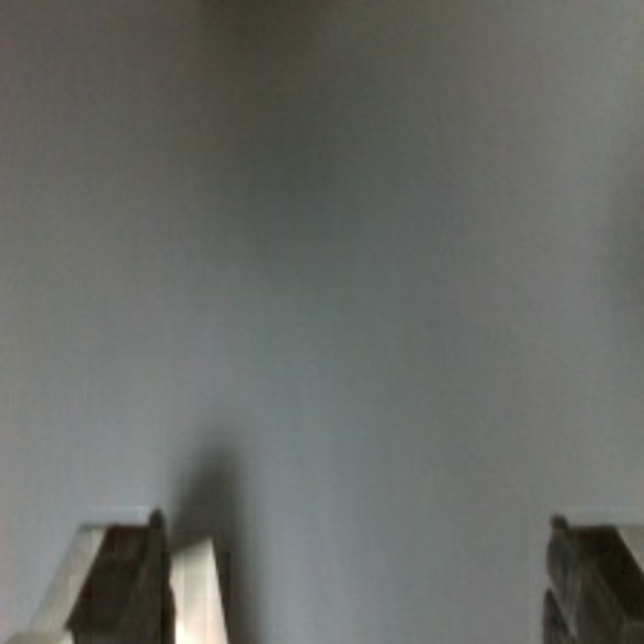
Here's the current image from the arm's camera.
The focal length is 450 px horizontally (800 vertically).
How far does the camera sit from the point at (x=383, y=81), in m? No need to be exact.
roughly 0.14 m
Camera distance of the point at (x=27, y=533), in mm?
roughly 150 mm
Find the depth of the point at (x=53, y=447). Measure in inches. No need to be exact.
roughly 6 in
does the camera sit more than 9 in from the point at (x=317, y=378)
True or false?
false
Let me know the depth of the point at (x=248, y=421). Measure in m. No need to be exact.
roughly 0.15 m
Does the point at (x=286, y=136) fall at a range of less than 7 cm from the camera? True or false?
false
